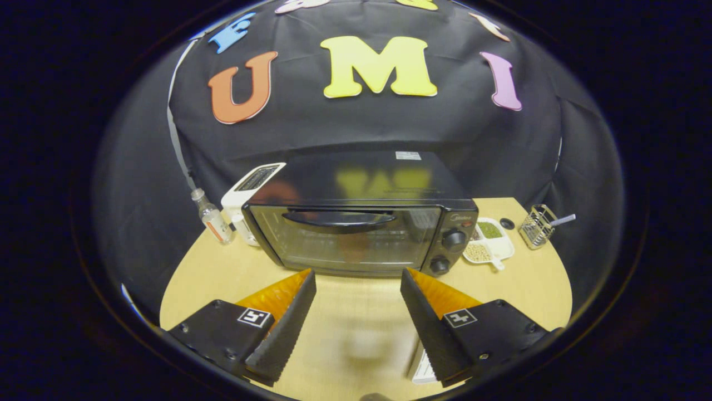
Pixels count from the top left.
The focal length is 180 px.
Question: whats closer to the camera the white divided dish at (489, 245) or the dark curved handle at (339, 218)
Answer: dark curved handle

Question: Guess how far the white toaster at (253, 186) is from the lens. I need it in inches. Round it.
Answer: 14

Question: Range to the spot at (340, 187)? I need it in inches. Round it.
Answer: 10

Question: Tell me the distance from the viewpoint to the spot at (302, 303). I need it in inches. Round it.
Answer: 4

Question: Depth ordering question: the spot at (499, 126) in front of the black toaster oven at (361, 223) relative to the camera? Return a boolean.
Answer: false

